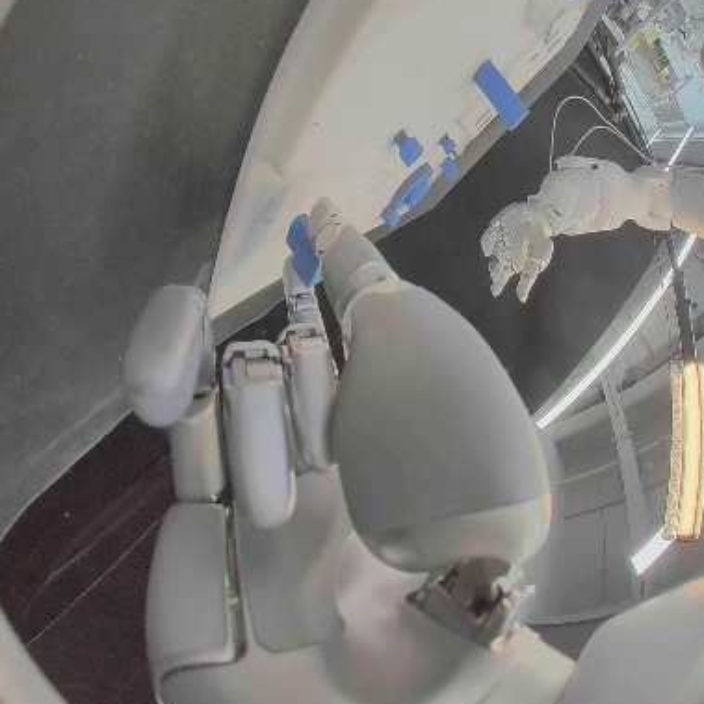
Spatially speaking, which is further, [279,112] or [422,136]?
[422,136]

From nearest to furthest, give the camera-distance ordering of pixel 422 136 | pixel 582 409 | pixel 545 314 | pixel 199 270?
pixel 199 270, pixel 422 136, pixel 545 314, pixel 582 409

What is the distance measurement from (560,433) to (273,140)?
315.6 centimetres

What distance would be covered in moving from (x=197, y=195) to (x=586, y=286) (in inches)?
58.58

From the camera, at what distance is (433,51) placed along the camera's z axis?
0.220ft

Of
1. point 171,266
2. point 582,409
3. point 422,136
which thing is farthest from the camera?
point 582,409

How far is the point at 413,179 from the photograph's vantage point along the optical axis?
0.245 meters

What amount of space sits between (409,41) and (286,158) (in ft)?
0.182

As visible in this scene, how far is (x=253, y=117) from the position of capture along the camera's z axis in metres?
0.068

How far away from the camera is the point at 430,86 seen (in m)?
0.092

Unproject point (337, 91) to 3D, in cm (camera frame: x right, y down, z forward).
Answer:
(-0.6, -6.5, 6.2)

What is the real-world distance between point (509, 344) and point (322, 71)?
4.267 ft

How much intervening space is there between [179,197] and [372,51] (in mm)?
77

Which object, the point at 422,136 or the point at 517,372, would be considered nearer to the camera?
the point at 422,136

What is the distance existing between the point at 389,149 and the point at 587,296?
4.661 feet

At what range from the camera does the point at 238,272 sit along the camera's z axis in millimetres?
148

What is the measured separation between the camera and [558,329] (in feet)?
3.332

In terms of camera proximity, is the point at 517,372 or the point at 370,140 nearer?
the point at 370,140

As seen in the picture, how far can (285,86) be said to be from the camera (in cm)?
6.0

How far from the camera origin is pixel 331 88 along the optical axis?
0.193 ft

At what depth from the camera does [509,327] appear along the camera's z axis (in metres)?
1.059

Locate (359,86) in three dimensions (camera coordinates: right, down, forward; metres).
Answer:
(0.002, -0.072, 0.065)

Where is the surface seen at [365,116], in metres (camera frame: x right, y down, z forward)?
(0.005, -0.076, 0.083)
